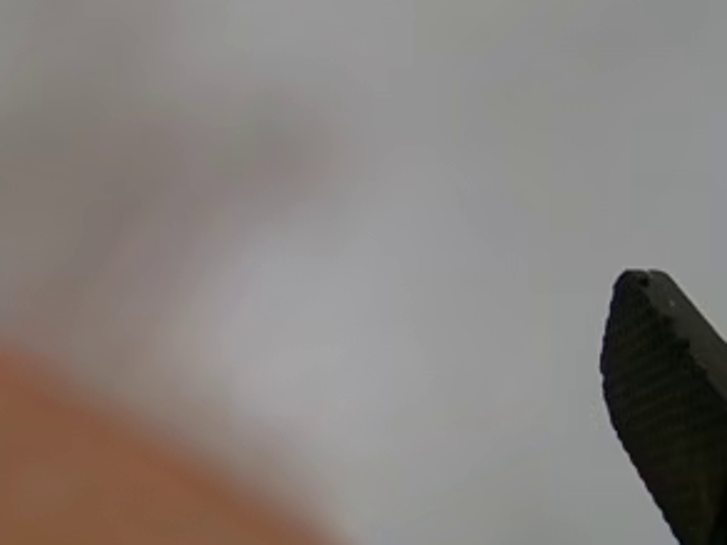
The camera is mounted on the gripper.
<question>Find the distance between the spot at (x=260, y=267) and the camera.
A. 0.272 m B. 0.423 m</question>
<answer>B</answer>
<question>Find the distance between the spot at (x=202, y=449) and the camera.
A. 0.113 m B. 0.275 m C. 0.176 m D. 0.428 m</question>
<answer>D</answer>
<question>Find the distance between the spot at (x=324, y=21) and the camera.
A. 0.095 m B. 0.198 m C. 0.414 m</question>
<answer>C</answer>
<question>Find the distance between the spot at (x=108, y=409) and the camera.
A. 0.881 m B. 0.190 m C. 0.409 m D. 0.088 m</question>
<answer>C</answer>
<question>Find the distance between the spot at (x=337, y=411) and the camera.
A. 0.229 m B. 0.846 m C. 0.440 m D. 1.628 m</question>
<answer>C</answer>
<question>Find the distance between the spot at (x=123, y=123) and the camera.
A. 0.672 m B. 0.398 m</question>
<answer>B</answer>
